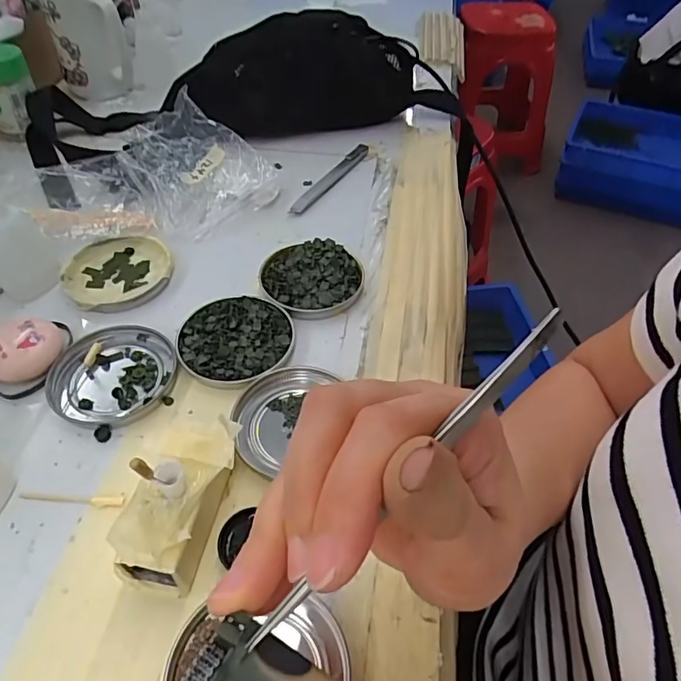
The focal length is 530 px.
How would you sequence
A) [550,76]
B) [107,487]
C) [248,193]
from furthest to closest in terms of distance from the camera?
[550,76] > [248,193] > [107,487]

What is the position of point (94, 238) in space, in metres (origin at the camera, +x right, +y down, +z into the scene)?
(-0.196, -0.081, 0.420)

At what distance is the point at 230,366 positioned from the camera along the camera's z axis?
34.6cm

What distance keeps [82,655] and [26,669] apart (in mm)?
25

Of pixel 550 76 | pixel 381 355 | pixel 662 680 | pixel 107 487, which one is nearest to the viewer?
pixel 662 680

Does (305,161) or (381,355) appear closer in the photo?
(381,355)

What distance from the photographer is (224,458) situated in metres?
0.272

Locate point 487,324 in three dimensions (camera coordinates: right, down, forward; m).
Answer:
(0.356, -0.039, 1.271)

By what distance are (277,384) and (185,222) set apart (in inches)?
7.57

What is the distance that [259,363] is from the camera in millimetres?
348

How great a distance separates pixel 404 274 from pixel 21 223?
0.281 meters

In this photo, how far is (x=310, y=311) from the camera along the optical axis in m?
0.379

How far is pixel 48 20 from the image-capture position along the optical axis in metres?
0.555

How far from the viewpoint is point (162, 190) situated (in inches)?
17.73

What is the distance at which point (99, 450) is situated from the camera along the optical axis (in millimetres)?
314

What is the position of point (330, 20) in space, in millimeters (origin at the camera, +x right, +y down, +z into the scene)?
(-10, -313, 515)

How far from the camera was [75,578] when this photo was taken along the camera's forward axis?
0.869ft

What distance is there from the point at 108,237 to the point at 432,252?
0.860 ft

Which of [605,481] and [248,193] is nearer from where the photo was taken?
[605,481]

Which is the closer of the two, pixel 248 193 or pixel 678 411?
pixel 678 411

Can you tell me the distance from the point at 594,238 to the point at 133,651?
1932mm

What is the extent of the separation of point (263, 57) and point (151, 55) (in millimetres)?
215

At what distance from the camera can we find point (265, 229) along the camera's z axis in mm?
456
